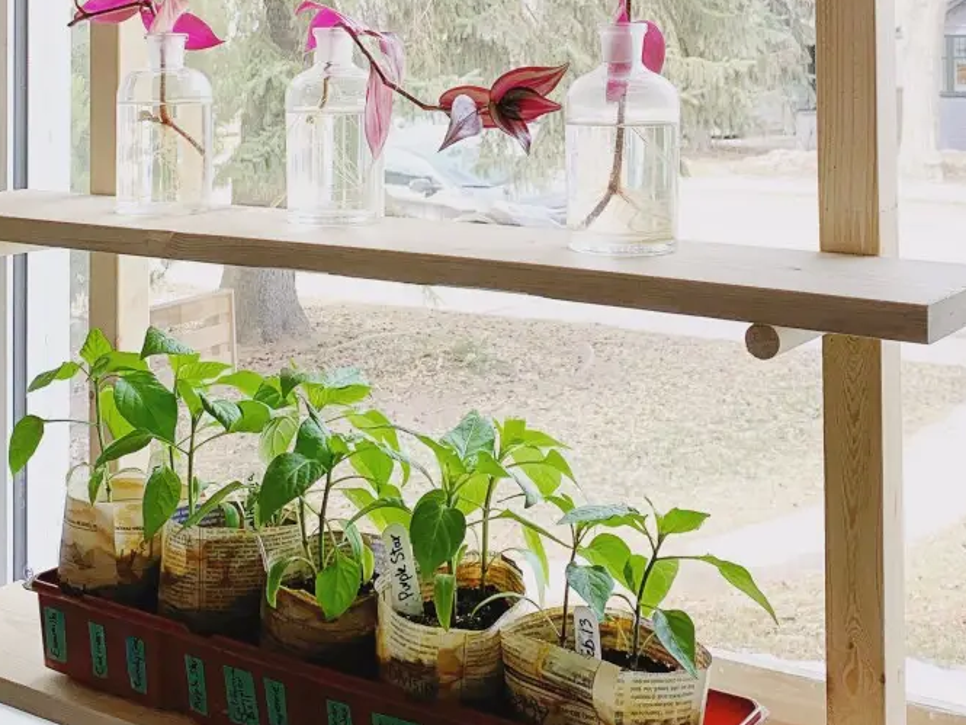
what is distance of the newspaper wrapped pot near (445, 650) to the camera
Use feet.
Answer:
That's 4.0 ft.
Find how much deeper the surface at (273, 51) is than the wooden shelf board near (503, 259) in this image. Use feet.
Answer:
Estimated 1.3 ft.
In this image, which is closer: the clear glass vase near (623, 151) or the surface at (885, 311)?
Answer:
Closer: the surface at (885, 311)
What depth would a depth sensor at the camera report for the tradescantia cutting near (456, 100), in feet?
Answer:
Close to 4.0 ft.
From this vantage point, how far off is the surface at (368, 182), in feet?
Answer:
About 4.5 ft from the camera.
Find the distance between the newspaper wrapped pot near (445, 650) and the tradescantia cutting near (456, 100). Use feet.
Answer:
Roughly 1.0 ft.
